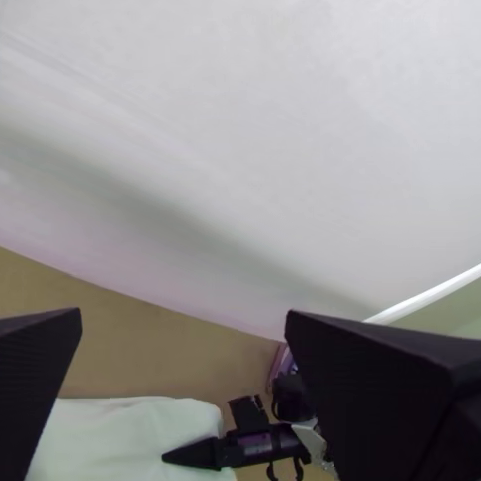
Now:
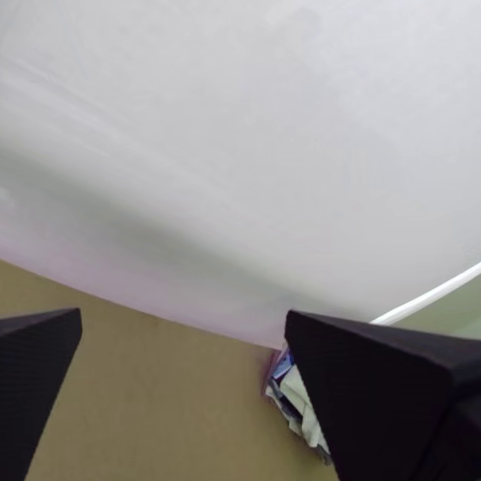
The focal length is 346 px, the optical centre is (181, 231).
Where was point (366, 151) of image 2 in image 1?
[382, 141]
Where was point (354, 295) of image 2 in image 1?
[361, 289]
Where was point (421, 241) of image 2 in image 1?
[431, 236]
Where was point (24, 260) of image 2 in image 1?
[22, 245]
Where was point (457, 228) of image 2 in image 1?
[468, 225]
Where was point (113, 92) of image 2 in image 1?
[118, 69]
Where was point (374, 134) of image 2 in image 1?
[391, 123]
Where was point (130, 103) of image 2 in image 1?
[136, 81]
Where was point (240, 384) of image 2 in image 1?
[243, 377]
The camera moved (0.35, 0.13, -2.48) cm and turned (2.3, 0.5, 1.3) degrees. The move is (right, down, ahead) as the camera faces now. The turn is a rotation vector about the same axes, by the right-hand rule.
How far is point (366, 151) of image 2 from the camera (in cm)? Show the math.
Same point in image 1: (382, 141)
Lens distortion: too large to triangulate
Depth: about 44.1 cm
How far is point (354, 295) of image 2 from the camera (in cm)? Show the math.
Same point in image 1: (361, 289)
Lens distortion: too large to triangulate
Depth: about 81.1 cm
